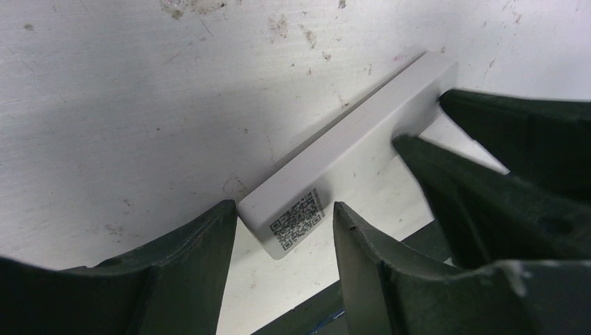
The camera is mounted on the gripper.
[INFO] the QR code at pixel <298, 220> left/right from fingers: Right: 0.8 centimetres.
